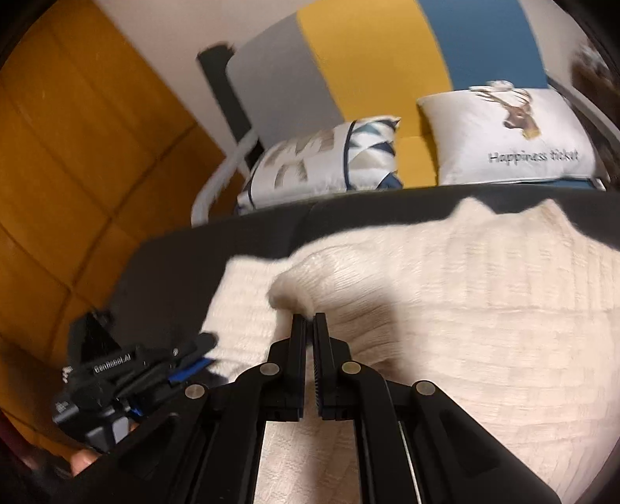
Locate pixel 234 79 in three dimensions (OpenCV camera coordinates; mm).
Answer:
(-306, -715, 777)

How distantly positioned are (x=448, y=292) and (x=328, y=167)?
498 mm

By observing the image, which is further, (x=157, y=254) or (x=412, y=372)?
(x=157, y=254)

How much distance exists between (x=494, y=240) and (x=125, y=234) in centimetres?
127.2

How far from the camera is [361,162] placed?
56.6 centimetres

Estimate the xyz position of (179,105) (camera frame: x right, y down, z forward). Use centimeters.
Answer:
(-78.1, -89.7, 111.1)

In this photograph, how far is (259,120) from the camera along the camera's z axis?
2.836 ft

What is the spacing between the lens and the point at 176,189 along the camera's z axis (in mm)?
1159

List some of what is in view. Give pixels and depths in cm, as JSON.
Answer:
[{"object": "cream knit sweater", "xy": [445, 296], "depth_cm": 18.3}, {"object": "dark desk", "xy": [184, 272], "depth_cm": 47.3}]

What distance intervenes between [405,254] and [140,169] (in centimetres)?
127.4

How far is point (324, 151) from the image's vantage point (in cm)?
63.7

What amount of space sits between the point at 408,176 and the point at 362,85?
34.2 centimetres

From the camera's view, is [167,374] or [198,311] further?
[198,311]

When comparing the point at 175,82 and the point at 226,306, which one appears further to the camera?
the point at 175,82

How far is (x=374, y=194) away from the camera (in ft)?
1.107

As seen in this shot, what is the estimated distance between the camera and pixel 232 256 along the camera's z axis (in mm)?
418

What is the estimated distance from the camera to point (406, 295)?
0.201 metres

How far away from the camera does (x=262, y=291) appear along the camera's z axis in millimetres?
259
